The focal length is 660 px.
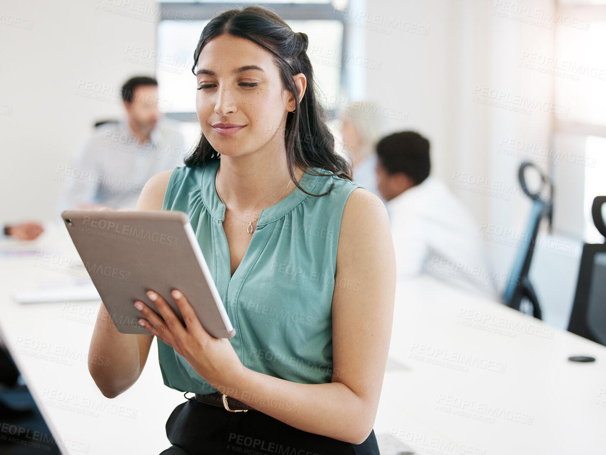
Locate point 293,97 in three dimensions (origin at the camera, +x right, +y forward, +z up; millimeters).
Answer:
(-20, 1360, 266)

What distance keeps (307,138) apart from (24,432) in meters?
2.21

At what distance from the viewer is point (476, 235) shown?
10.6ft

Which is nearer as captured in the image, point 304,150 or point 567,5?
point 304,150

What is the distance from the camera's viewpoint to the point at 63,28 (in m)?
4.81

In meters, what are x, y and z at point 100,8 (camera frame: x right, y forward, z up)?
(-1.48, 4.86, 1.61)

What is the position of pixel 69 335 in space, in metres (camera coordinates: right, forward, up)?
(-0.73, 2.06, -0.34)

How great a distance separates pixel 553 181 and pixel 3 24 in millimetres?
3981

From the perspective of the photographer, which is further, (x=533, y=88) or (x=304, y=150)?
(x=533, y=88)

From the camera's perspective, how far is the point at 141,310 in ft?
3.57

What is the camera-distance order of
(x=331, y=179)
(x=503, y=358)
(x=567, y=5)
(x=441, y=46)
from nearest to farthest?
1. (x=331, y=179)
2. (x=503, y=358)
3. (x=567, y=5)
4. (x=441, y=46)

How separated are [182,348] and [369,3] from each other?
4.75m

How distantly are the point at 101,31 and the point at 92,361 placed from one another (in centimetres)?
408

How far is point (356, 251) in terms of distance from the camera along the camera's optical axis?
125 cm

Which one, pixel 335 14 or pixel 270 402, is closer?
pixel 270 402

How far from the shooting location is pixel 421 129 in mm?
5512

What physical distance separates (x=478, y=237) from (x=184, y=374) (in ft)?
7.43

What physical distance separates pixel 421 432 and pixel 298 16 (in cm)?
451

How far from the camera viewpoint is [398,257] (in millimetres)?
2961

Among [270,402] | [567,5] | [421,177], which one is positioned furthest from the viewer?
[567,5]

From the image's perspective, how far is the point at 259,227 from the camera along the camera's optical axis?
1.34 metres

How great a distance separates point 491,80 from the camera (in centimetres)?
499

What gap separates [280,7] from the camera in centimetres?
538
